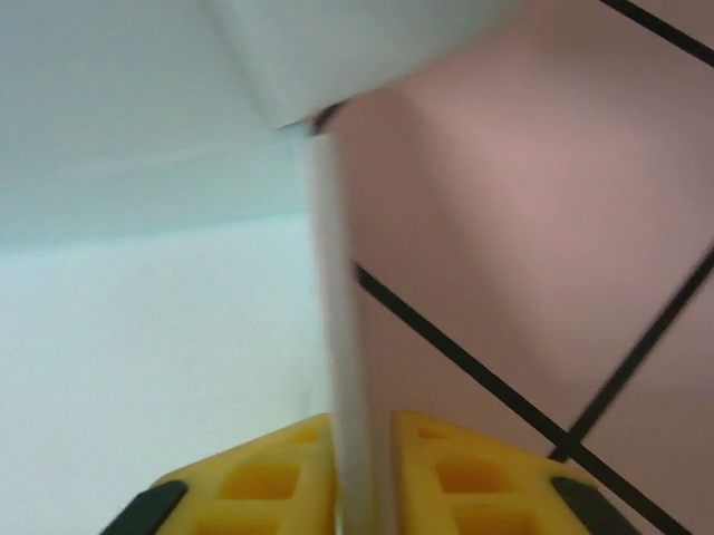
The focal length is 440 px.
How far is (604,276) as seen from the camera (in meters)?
0.107

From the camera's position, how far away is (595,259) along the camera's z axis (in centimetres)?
10.8

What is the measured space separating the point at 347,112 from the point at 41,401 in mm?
114

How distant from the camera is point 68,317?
12.0 cm

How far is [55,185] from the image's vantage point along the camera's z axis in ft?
0.402

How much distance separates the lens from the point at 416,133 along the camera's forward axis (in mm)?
118

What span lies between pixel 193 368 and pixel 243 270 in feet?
0.094

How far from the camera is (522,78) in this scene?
0.383ft

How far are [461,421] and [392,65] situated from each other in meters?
0.095

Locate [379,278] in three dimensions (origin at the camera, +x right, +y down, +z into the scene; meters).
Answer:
(0.006, 0.002, 0.114)

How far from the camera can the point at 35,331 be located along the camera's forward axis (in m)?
0.121

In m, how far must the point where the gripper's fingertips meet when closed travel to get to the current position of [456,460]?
0.027

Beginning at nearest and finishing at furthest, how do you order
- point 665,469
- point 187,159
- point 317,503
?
point 317,503 < point 665,469 < point 187,159

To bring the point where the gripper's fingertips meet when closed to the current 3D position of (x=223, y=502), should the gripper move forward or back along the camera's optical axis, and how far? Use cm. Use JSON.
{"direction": "back", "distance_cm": 3.4}

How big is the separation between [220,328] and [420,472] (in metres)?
0.069

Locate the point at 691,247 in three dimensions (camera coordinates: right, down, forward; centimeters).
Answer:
(8.1, -0.6, 10.6)

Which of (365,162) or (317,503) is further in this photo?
(365,162)

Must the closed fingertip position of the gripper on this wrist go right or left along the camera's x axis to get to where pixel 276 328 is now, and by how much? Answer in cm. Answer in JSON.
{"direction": "left", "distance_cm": 2.3}

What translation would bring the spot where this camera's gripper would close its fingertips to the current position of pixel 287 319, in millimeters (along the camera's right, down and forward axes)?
(-20, -22, 21)

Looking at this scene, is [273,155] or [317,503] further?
[273,155]

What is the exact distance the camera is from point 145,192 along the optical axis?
12.1cm

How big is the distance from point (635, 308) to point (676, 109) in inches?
2.05

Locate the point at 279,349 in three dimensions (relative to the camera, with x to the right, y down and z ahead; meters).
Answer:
(-0.020, 0.020, 0.113)

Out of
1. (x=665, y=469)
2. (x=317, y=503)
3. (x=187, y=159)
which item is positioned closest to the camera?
(x=317, y=503)

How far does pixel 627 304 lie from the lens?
4.16 inches

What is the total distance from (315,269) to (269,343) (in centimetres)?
2.3
